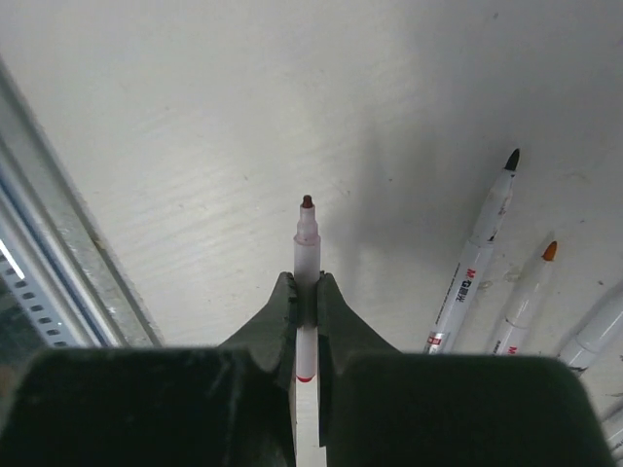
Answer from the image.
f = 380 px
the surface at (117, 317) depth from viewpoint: 25 cm
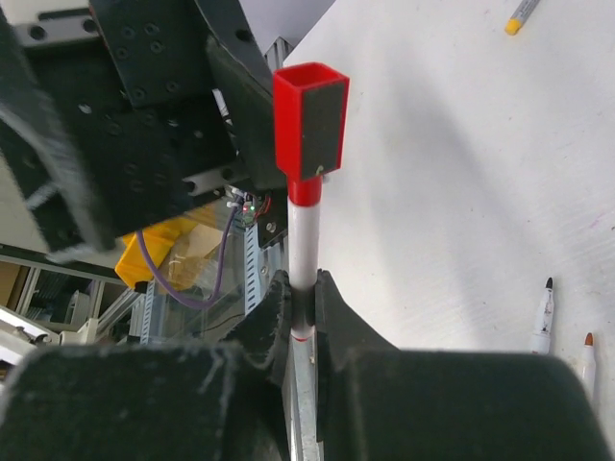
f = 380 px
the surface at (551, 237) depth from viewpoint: 24 cm
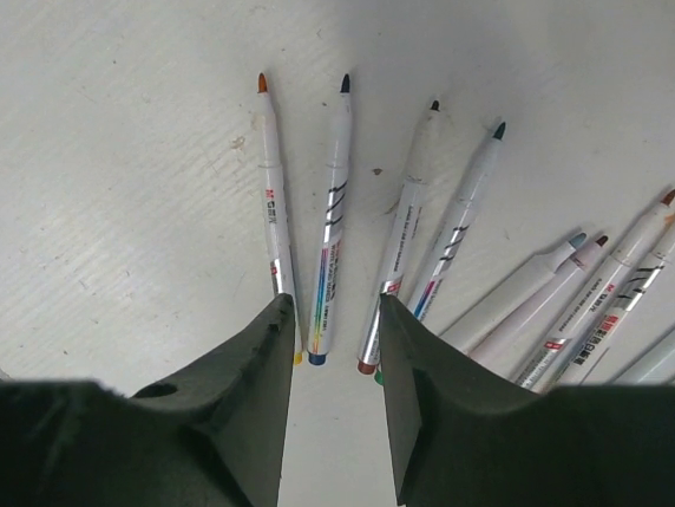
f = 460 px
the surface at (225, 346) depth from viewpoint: 10 cm
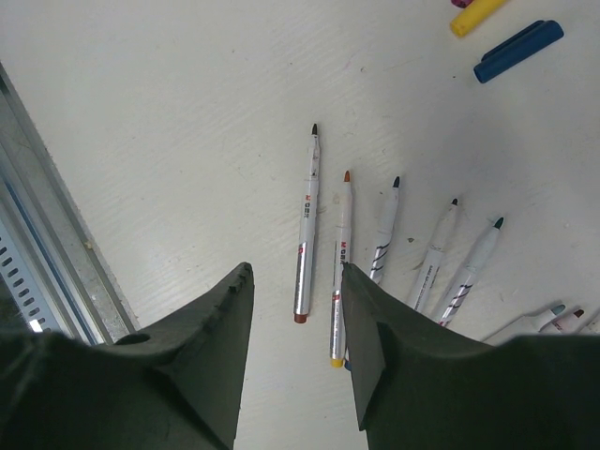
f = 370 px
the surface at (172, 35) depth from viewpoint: 26 cm
